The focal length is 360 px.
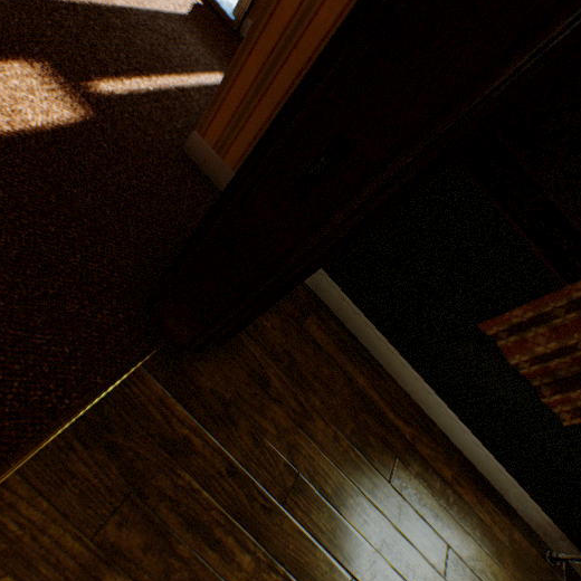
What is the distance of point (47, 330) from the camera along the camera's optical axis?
1349 mm

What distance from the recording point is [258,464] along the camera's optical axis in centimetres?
156

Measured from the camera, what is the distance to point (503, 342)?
172cm

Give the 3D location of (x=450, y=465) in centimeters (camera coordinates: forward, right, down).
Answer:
(224, 101, 109)

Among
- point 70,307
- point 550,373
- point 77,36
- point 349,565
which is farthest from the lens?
point 77,36

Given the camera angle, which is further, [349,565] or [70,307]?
[349,565]

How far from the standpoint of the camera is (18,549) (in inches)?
42.5

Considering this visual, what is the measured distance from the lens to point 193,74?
2569mm

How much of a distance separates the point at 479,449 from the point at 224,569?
68.0 inches

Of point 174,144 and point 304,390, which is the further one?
point 174,144

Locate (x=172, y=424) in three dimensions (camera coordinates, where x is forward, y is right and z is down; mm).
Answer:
(1442, -450, 512)

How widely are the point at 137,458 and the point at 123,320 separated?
20.7 inches

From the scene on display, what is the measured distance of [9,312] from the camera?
131 centimetres

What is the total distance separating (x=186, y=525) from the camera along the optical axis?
1320 mm

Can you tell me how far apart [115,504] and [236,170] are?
5.37ft

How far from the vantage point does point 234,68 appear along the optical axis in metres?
1.74

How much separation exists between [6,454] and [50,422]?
0.13m

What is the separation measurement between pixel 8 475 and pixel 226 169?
5.36 feet

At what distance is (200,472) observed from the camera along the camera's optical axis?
1.42 metres

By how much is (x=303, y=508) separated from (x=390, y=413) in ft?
2.63

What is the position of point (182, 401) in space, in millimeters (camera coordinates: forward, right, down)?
(1501, -430, 445)

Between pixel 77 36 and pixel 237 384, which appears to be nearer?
pixel 237 384

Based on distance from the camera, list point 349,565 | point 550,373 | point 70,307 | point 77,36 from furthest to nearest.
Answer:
1. point 77,36
2. point 550,373
3. point 349,565
4. point 70,307
